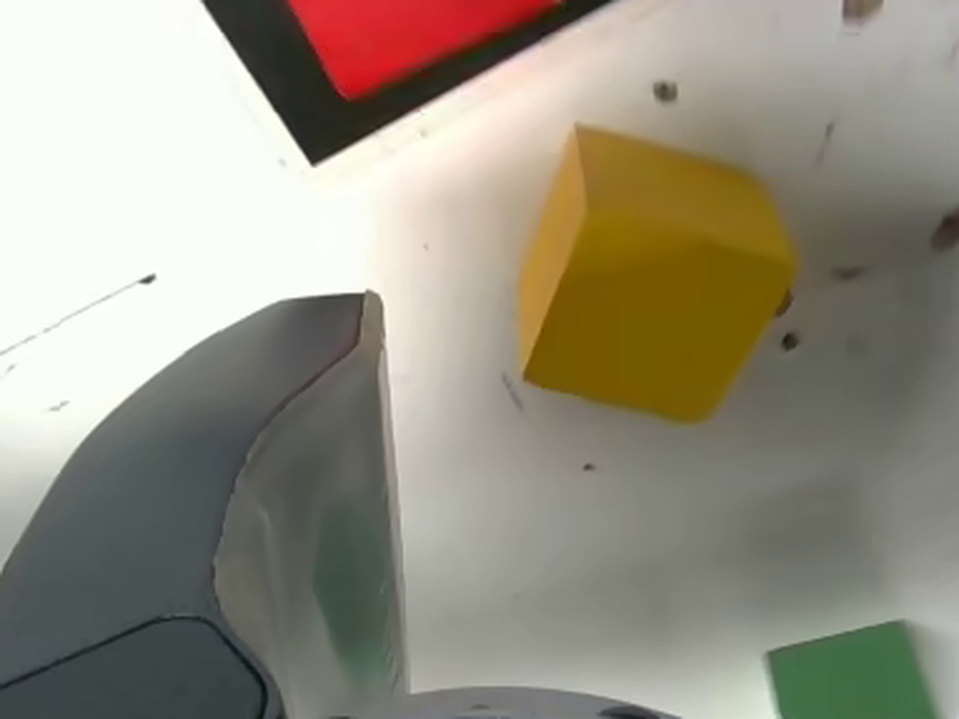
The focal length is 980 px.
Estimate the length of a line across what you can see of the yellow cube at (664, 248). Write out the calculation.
Physical span ≈ 5.5 cm
Endpoints: (621, 407), (690, 153)
Span in the image = √((690 − 621)² + (407 − 153)²) = 263 px
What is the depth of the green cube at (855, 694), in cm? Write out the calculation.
Physical span ≈ 4.0 cm
Endpoints: (780, 713), (926, 678)
Span in the image = √((926 − 780)² + (713 − 678)²) = 150 px
Depth = focal length × physical span / span in the image = 980 × 4.0 / 150 = 26.1 cm
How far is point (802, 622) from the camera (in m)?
0.29
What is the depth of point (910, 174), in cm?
20.3
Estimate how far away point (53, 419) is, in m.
0.27
